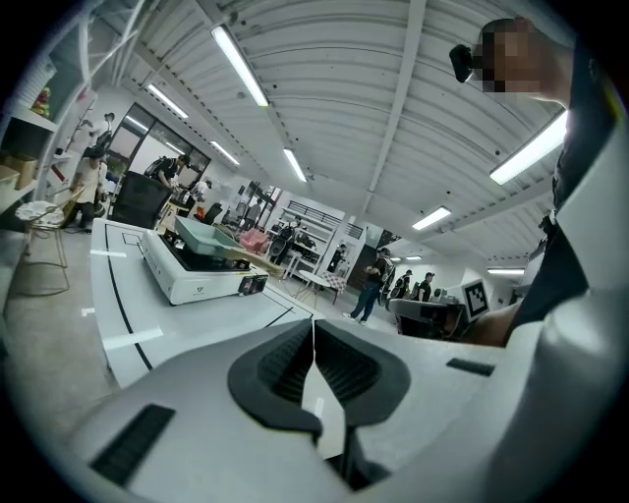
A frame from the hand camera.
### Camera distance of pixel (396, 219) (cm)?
Roughly 402.8 centimetres.

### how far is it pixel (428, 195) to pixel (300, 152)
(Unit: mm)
approx 2836 millimetres

